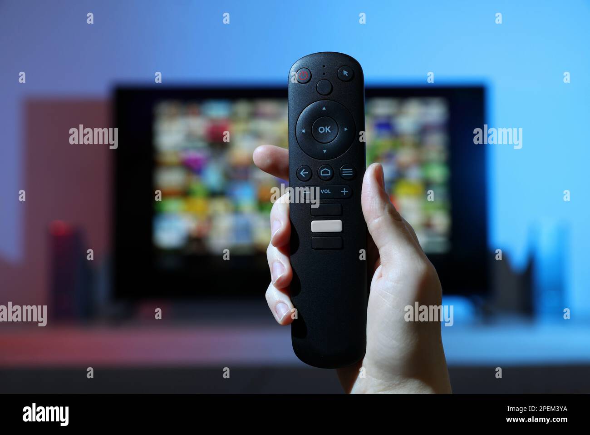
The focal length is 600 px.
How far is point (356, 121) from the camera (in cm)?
30.4
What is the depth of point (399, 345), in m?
0.310
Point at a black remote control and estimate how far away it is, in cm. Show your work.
Pixel: (328, 210)
Edge pixels: (326, 52), (328, 366)
Size in pixels = sqrt((328 - 326)^2 + (366 - 52)^2) = 314 px
Physical size ≈ 16.0 cm
Depth = focal length * physical size / size in pixels = 600 * 16.0 / 314 = 30.6 cm
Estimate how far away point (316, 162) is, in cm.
30.6
